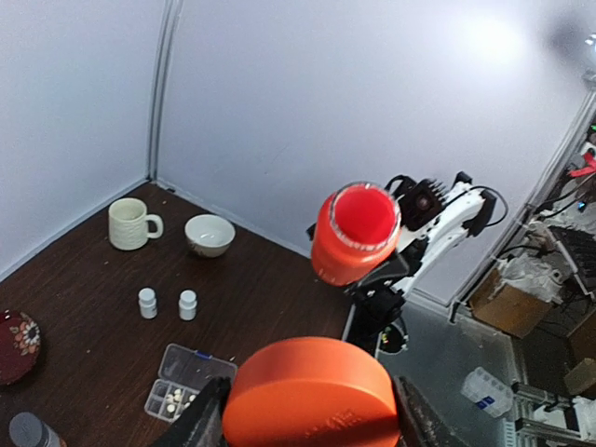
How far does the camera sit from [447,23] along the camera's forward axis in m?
0.52

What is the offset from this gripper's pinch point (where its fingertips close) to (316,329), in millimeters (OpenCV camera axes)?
(20, 155, 565)

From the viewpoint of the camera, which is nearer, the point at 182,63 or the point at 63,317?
the point at 63,317

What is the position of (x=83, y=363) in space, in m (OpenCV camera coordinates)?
(-0.392, 0.229, 0.422)

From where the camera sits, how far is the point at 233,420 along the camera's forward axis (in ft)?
0.25

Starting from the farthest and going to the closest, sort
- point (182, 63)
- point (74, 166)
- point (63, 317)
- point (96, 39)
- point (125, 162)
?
1. point (125, 162)
2. point (182, 63)
3. point (74, 166)
4. point (96, 39)
5. point (63, 317)

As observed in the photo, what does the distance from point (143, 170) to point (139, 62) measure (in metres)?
0.35

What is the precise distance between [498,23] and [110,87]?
0.91 meters

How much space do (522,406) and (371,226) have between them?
82.4 centimetres

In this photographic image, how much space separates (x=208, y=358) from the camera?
0.51 m

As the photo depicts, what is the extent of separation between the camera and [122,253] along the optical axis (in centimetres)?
64.3

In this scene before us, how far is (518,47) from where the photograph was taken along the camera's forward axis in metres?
0.48

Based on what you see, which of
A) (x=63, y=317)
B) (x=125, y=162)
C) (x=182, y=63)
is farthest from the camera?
(x=125, y=162)

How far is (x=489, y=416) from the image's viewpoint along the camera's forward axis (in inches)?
22.24

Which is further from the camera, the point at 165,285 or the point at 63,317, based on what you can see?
the point at 165,285

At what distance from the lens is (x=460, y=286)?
804 mm

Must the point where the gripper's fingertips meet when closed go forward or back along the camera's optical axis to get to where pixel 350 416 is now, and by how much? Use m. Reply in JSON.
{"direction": "back", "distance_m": 0.020}

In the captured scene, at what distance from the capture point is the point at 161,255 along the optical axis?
68.0 centimetres

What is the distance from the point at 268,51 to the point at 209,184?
0.43 metres

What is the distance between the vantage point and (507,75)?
524 mm

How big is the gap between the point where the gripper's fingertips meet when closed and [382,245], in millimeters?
98

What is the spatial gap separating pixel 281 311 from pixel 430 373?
37.5 centimetres

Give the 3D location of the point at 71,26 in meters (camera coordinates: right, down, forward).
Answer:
(-0.484, -0.425, 0.420)

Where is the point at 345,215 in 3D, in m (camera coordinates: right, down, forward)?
(0.022, -0.010, 0.173)

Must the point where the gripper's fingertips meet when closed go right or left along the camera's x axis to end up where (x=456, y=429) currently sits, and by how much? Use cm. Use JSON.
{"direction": "right", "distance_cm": 31.9}

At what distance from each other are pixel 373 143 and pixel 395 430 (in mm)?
697

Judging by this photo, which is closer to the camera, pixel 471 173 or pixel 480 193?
pixel 480 193
